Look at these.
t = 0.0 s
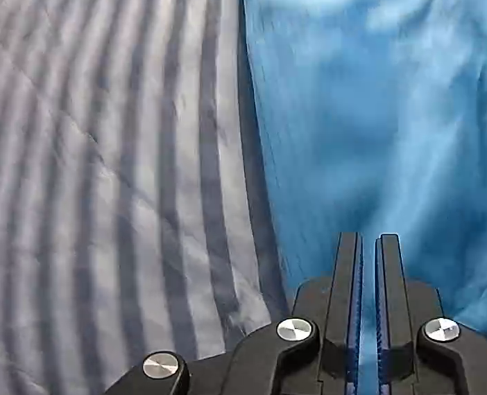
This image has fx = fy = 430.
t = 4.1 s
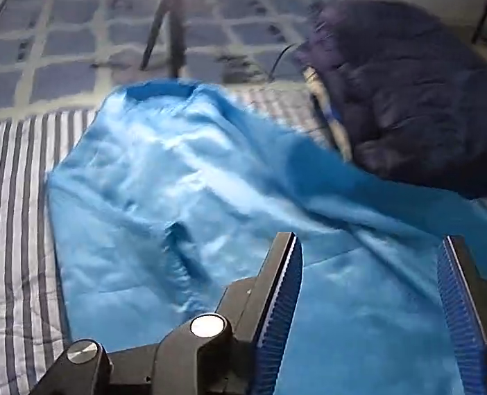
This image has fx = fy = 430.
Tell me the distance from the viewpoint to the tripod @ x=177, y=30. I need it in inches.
approximately 26.3 inches

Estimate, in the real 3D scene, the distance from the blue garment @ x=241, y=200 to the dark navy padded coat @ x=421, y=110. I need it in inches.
approximately 10.0 inches

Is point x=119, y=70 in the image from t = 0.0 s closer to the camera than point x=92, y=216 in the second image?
yes

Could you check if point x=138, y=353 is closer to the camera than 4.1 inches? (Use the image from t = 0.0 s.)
no

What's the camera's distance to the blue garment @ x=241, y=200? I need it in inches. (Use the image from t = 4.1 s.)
approximately 21.0 inches

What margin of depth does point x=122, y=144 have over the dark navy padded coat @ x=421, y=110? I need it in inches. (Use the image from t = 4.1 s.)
approximately 3.5 inches

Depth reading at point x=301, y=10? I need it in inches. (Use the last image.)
approximately 41.0 inches

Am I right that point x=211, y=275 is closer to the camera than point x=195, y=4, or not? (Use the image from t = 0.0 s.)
yes

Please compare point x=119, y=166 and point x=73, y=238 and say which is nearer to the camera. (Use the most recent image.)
point x=73, y=238

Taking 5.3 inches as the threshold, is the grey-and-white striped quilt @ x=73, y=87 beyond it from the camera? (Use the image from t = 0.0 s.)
yes

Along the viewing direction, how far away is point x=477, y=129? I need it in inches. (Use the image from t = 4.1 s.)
approximately 18.7 inches

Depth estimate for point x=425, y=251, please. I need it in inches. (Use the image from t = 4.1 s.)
approximately 18.2 inches

